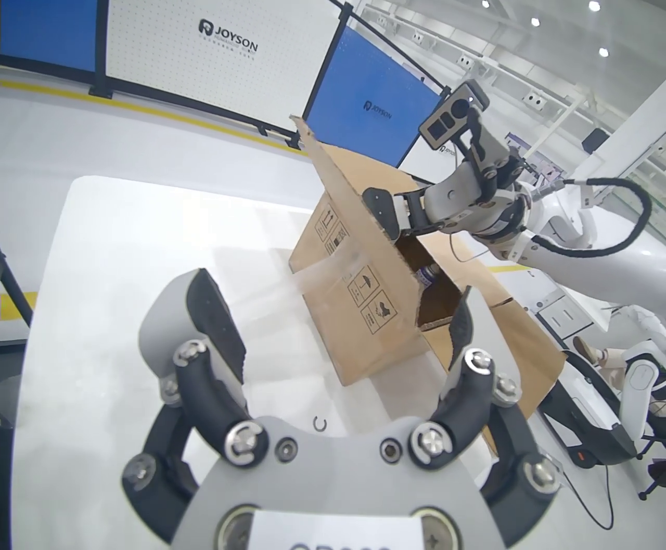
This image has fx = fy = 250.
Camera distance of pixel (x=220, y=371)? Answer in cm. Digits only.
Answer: 7.7
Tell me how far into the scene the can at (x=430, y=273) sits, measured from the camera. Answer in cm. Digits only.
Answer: 47.5
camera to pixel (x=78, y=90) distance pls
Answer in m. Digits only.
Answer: 1.471
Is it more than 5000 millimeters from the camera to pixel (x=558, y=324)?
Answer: nope
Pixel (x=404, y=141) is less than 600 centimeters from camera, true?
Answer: yep
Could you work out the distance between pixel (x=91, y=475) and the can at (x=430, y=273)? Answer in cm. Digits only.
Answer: 50.8
